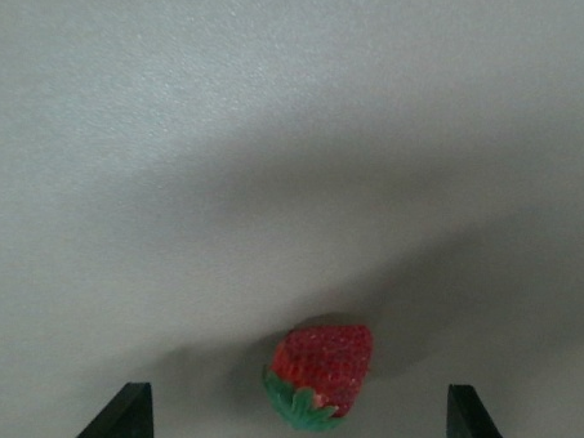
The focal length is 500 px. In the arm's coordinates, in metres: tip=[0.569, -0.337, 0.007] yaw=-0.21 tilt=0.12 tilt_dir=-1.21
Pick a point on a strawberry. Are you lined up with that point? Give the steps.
Strawberry: pixel (312, 380)
Going straight down, the gripper lands at: (301, 395)
Error right in the picture ≈ 0.004 m
Error up in the picture ≈ 0.010 m
Picture right, in the arm's axes = (cos(yaw), sin(yaw)) = (cos(-0.21), sin(-0.21)) = (0.978, -0.208)
Picture up, in the arm's axes = (-sin(yaw), cos(yaw)) = (0.208, 0.978)
Move = error right * picture right + error up * picture up = 0.004 * (0.978, -0.208) + 0.010 * (0.208, 0.978) = (0.006, 0.009) m
Target = tip + move = (0.569, -0.337) + (0.006, 0.009) = (0.575, -0.328) m
Length of the move = sqrt(0.006^2 + 0.009^2) = 0.011 m
Lined up (within 0.02 m)? 0.011 < 0.02, so yes
